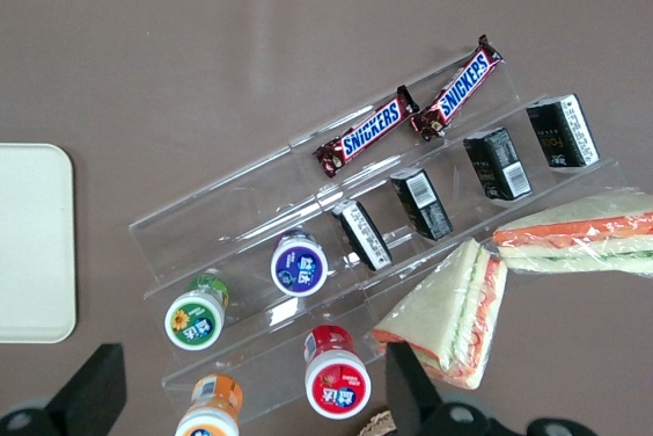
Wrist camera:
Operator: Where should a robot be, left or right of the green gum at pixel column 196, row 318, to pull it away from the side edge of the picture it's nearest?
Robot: Right.
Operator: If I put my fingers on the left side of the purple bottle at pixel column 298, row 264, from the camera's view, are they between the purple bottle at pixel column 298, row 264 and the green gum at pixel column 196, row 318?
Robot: Yes.
